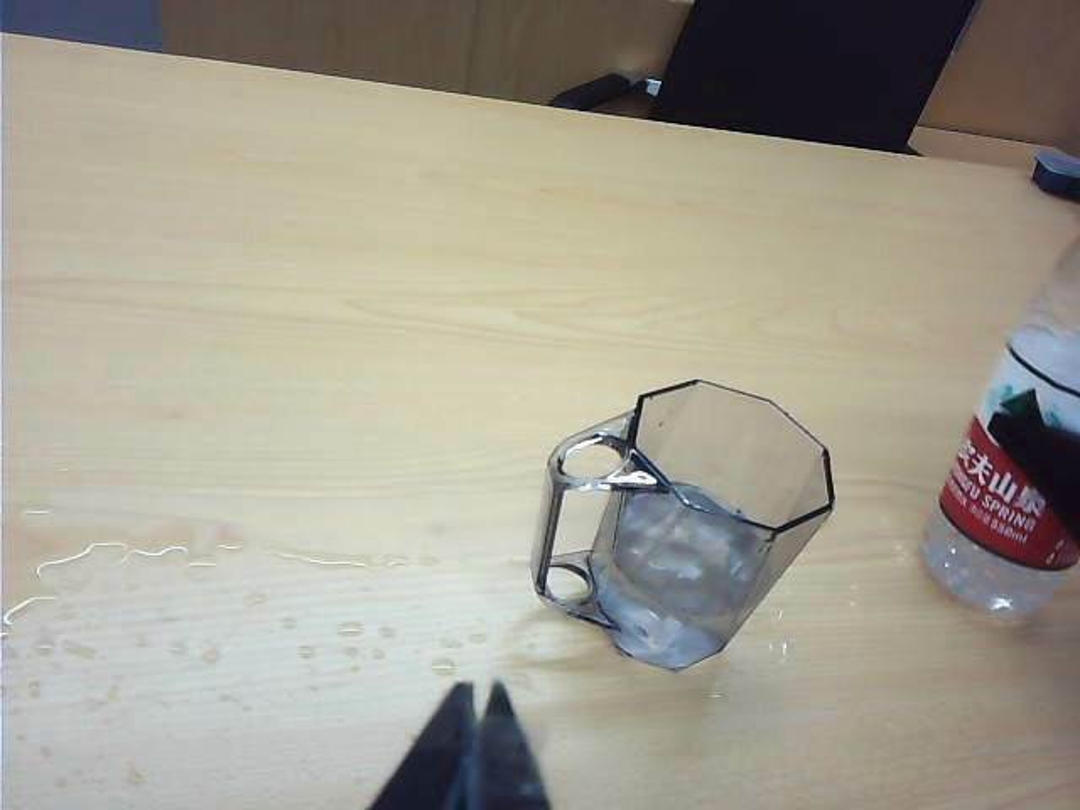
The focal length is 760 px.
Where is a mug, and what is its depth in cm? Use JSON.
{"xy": [692, 523], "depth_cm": 26.2}
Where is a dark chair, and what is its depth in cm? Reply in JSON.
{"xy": [810, 68], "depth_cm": 137.1}
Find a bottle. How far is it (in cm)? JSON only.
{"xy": [1004, 507], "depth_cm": 35.8}
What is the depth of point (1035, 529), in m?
0.355
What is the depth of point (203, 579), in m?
0.312
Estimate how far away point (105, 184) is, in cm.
52.5
